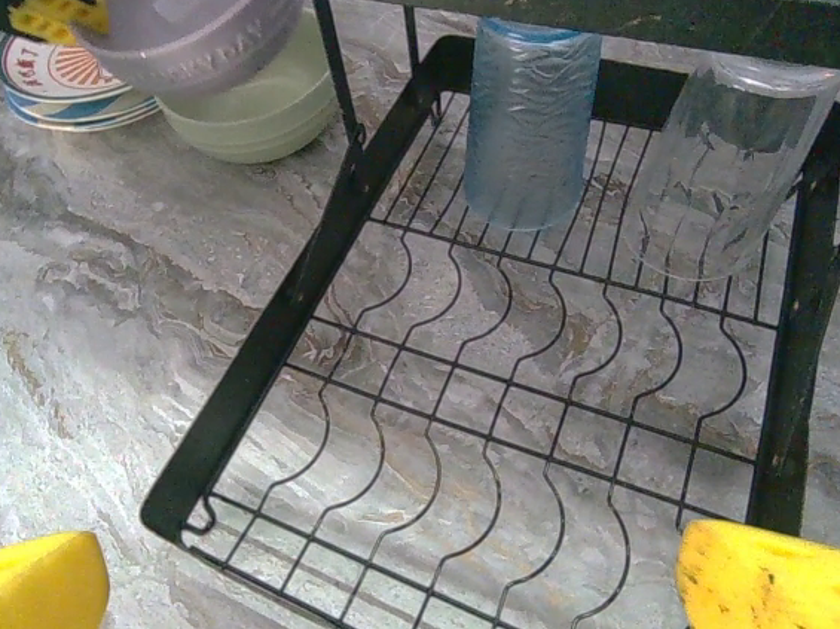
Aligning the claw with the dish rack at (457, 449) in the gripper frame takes 45 mm to the right and 144 mm down.
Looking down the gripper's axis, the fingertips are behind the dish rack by 224 mm.
